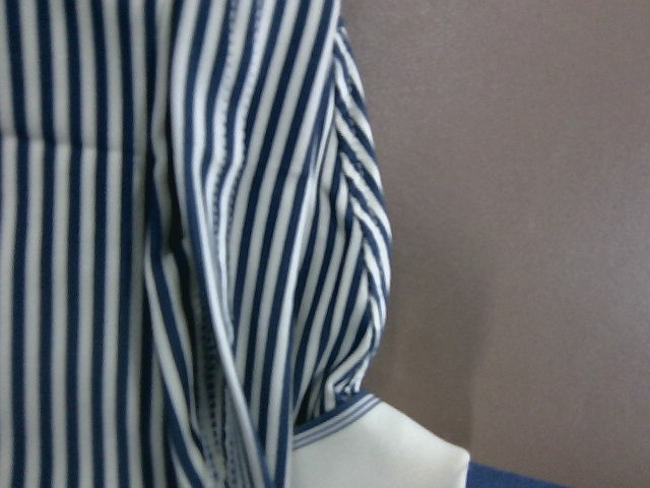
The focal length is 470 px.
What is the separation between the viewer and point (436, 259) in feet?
0.514

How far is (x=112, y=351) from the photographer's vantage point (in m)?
0.118

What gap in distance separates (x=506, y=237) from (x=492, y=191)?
0.017 metres

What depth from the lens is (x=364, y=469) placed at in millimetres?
135

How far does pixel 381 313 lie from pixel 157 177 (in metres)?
0.073

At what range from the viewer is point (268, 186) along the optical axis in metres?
0.124

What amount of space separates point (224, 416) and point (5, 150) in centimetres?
8.5

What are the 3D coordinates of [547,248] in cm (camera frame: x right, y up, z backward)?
(8.0, -0.2, -17.1)

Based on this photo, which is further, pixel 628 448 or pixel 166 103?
pixel 628 448

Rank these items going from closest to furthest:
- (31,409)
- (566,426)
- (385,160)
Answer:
(31,409) → (385,160) → (566,426)

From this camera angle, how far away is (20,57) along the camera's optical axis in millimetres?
112

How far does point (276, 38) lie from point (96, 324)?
8.7 centimetres

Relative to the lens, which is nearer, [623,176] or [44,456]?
[44,456]

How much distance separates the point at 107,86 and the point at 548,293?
0.157 metres

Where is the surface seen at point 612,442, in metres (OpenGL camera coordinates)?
(0.112, -0.078, -0.183)

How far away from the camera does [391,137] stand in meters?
0.151

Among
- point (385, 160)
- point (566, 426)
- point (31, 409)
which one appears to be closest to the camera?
point (31, 409)

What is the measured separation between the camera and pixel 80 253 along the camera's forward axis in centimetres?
11.5

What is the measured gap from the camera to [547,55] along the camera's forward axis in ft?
0.551

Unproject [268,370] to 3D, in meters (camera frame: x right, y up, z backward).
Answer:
(-0.015, -0.034, -0.126)

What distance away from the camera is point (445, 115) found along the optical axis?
6.15 inches

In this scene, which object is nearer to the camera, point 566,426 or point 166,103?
point 166,103
